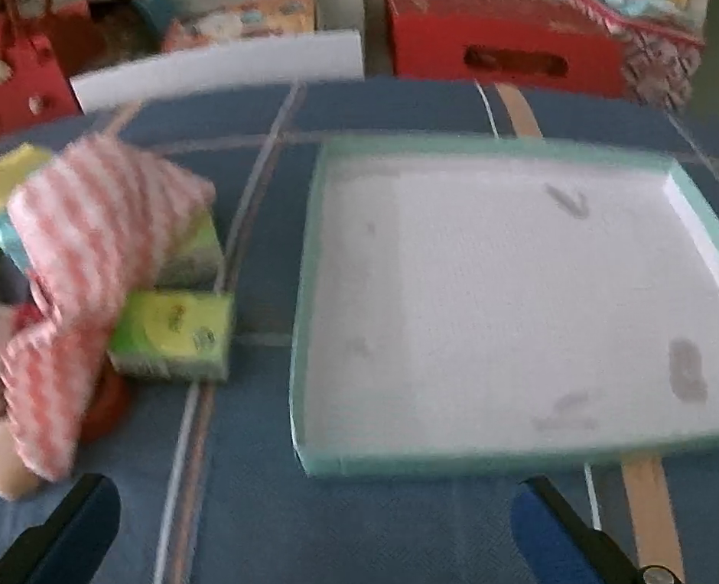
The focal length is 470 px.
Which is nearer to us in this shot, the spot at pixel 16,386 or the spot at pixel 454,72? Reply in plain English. The spot at pixel 16,386, I think.
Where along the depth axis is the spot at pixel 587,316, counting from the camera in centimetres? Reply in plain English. Roughly 25.5 cm.
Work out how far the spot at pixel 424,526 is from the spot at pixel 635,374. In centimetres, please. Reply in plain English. Looks like 14.4 cm.
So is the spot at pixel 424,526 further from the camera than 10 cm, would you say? yes
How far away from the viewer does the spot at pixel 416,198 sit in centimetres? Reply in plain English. Around 32.8 cm.
